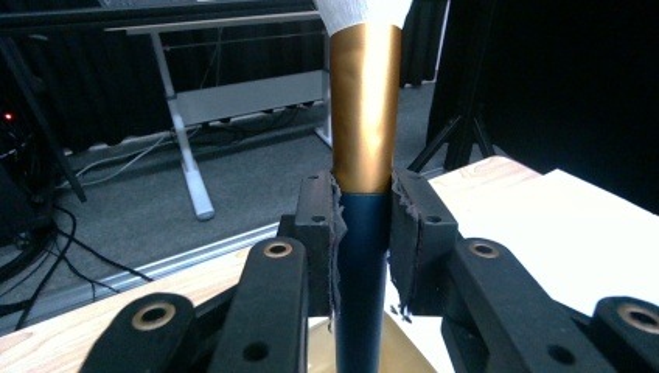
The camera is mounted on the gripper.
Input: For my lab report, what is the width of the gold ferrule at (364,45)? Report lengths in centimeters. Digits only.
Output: 1.8
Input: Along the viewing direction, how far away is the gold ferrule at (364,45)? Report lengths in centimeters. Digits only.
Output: 8.4
